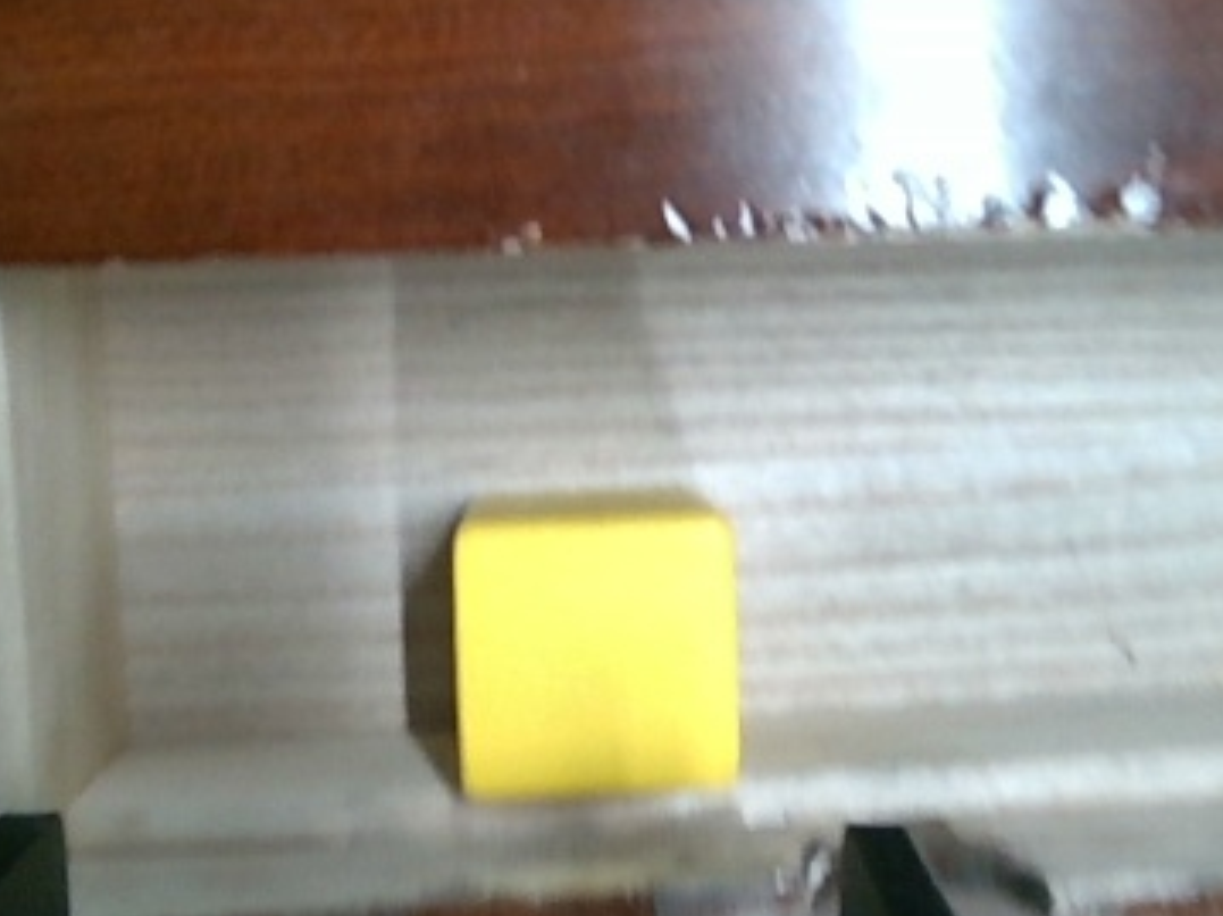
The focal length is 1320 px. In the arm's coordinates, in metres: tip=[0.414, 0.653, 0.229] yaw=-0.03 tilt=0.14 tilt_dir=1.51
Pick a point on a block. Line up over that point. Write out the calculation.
Block: pixel (601, 645)
Going straight down, the gripper lands at: (487, 726)
Error right in the image: about 0.021 m
Error up in the image: about 0.014 m
Image right, in the arm's axes = (cos(yaw), sin(yaw)) = (cos(-0.03), sin(-0.03)) = (1.000, -0.030)
Image up, in the arm's axes = (-sin(yaw), cos(yaw)) = (0.030, 1.000)
Move = error right * image right + error up * image up = 0.021 * (1.000, -0.030) + 0.014 * (0.030, 1.000) = (0.021, 0.013) m
Target = tip + move = (0.414, 0.653) + (0.021, 0.013) = (0.435, 0.666) m
Length of the move = sqrt(0.021^2 + 0.013^2) = 0.025 m
Already lined up (within 0.02 m)? 0.025 >= 0.02, so no
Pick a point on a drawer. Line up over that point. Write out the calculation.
Drawer: pixel (989, 475)
Going straight down, the gripper lands at: (487, 726)
Error right in the image: about 0.105 m
Error up in the image: about 0.040 m
Image right, in the arm's axes = (cos(yaw), sin(yaw)) = (cos(-0.03), sin(-0.03)) = (1.000, -0.030)
Image up, in the arm's axes = (-sin(yaw), cos(yaw)) = (0.030, 1.000)
Move = error right * image right + error up * image up = 0.105 * (1.000, -0.030) + 0.040 * (0.030, 1.000) = (0.106, 0.037) m
Target = tip + move = (0.414, 0.653) + (0.106, 0.037) = (0.520, 0.690) m
Length of the move = sqrt(0.106^2 + 0.037^2) = 0.112 m
Already lined up (within 0.02 m)? 0.112 >= 0.02, so no
